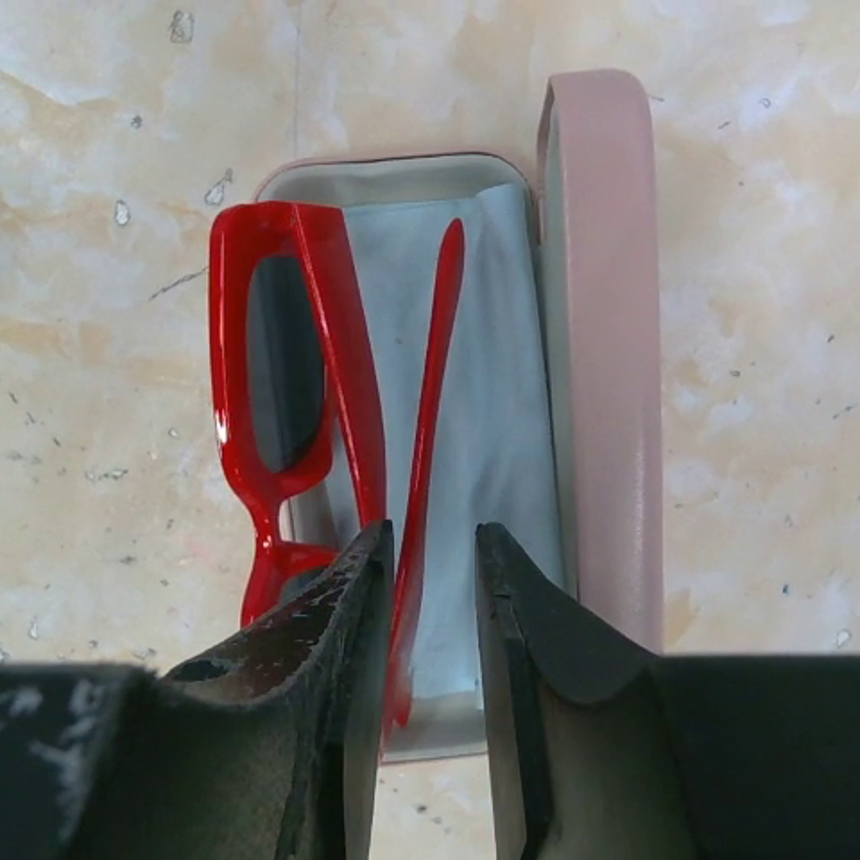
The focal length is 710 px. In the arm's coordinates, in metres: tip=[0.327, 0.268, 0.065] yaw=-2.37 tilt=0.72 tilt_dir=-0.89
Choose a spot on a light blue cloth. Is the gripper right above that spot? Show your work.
Light blue cloth: at (495, 438)
Going straight down, the gripper lands at: (430, 504)
Error right in the image ≈ 0.016 m
Error up in the image ≈ 0.016 m
Image right, in the arm's axes = (cos(yaw), sin(yaw)) = (cos(-2.37), sin(-2.37)) = (-0.717, -0.697)
Image up, in the arm's axes = (-sin(yaw), cos(yaw)) = (0.697, -0.717)
Move = error right × image right + error up × image up = 0.016 × (-0.717, -0.697) + 0.016 × (0.697, -0.717) = (0.000, -0.023) m
Target = tip + move = (0.327, 0.268) + (0.000, -0.023) = (0.327, 0.245) m
Distance to move = √(0.000² + (-0.023)²) = 0.023 m
Lined up (within 0.02 m)? 0.023 ≥ 0.02, so no
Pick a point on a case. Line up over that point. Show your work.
Case: at (590, 210)
Going straight down, the gripper lands at: (430, 504)
Error right in the image ≈ 0.020 m
Error up in the image ≈ 0.061 m
Image right, in the arm's axes = (cos(yaw), sin(yaw)) = (cos(-2.37), sin(-2.37)) = (-0.717, -0.697)
Image up, in the arm's axes = (-sin(yaw), cos(yaw)) = (0.697, -0.717)
Move = error right × image right + error up × image up = 0.020 × (-0.717, -0.697) + 0.061 × (0.697, -0.717) = (0.028, -0.058) m
Target = tip + move = (0.327, 0.268) + (0.028, -0.058) = (0.355, 0.210) m
Distance to move = √(0.028² + (-0.058)²) = 0.064 m
Lined up already (within 0.02 m)? 0.064 ≥ 0.02, so no
